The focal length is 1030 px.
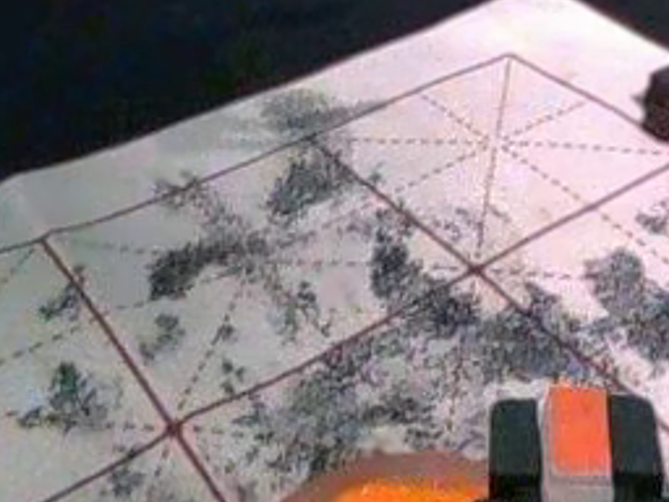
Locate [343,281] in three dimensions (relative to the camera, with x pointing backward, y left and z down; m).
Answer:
(-0.323, -0.004, 0.009)

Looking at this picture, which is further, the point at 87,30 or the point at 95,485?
the point at 87,30

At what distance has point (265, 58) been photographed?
438 millimetres

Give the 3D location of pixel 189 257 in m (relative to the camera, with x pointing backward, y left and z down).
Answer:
(-0.339, 0.044, 0.001)

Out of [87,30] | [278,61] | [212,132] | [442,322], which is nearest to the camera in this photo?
[442,322]

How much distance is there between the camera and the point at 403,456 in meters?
0.251

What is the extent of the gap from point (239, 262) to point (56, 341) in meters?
0.056

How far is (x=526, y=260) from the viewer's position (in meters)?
0.320

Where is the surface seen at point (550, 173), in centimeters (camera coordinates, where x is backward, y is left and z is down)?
(-35.2, -7.5, -2.6)

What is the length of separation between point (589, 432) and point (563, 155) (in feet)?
0.736

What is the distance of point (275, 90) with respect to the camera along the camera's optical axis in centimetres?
41.7

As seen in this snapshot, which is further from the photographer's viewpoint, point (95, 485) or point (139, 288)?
point (139, 288)

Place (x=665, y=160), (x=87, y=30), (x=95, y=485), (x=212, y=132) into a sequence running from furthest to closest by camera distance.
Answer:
(x=87, y=30), (x=212, y=132), (x=665, y=160), (x=95, y=485)

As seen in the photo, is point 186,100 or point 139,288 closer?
point 139,288

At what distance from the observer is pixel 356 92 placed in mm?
410

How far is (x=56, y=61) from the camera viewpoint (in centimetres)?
45.1

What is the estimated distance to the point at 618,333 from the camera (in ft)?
0.951

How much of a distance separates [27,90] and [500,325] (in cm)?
23.4

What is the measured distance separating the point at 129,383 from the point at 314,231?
7.7 centimetres

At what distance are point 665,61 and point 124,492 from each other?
0.262 meters

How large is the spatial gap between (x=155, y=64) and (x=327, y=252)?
0.152 m

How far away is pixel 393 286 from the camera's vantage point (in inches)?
12.51

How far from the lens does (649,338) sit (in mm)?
288
